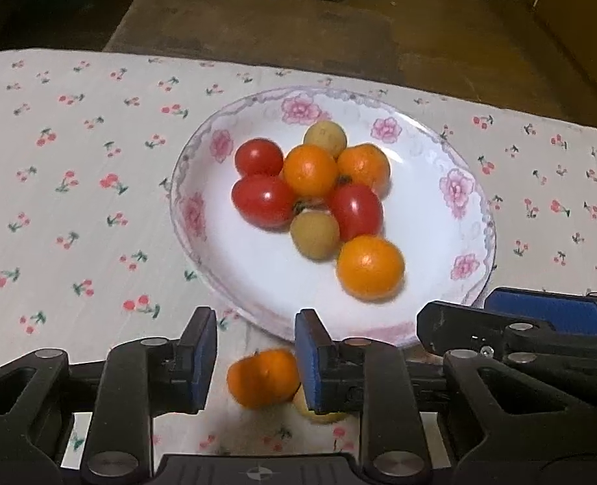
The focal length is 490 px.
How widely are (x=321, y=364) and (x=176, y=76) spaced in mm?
301

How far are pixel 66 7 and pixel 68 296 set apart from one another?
2.595ft

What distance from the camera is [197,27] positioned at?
0.420 meters

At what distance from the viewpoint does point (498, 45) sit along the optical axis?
1.042m

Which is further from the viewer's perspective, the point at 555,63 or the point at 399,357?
the point at 555,63

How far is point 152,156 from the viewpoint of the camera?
12.04 inches

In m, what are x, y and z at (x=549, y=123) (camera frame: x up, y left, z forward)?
(0.103, -0.231, 0.391)

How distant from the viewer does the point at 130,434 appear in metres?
0.069

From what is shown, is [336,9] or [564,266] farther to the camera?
[336,9]

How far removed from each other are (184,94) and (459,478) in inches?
13.20

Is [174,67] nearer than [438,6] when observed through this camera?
Yes

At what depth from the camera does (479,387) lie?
0.085m

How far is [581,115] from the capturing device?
87.3 cm

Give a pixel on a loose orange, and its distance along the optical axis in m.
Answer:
(261, 378), 0.208 m

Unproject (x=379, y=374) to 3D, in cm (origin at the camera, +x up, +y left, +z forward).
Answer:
(-2.6, -1.6, 9.4)

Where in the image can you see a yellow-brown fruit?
[322, 417]

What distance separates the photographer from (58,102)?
0.319m

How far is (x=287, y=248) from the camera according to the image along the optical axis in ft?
0.905

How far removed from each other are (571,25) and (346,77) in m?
0.800
